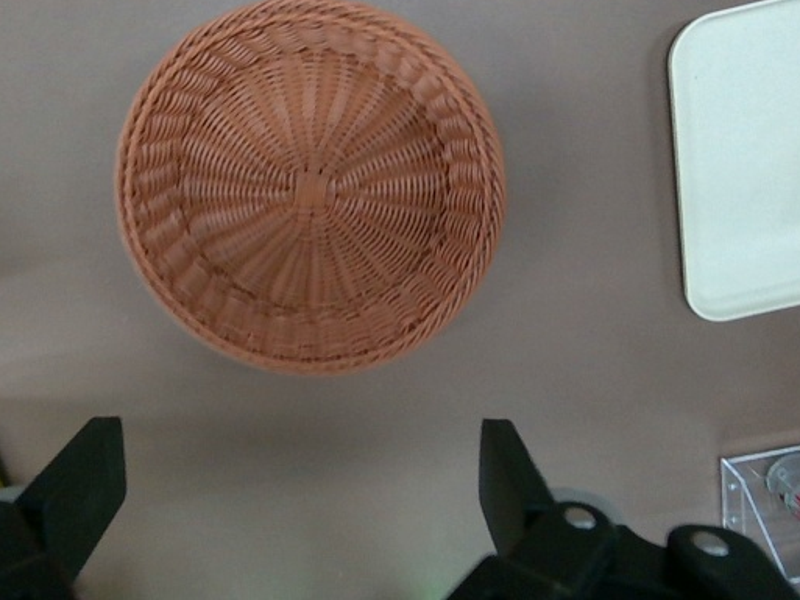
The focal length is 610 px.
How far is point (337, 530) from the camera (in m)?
0.619
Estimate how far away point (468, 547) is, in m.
0.626
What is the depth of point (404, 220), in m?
0.503
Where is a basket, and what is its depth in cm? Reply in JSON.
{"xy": [312, 183], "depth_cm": 49.4}
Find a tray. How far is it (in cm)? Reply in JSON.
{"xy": [769, 150], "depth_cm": 50.0}
